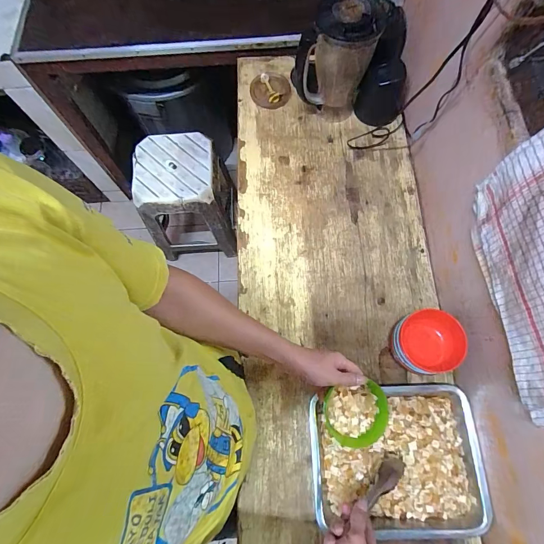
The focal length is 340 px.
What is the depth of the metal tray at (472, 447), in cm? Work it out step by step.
Edge pixels: (311, 464), (484, 465)
True span: about 32.3 cm
Span in the image = sqrt((484 - 311)^2 + (465 - 464)^2) = 173 px
Depth = focal length * true span / span in the image = 340 * 32.3 / 173 = 63.5 cm
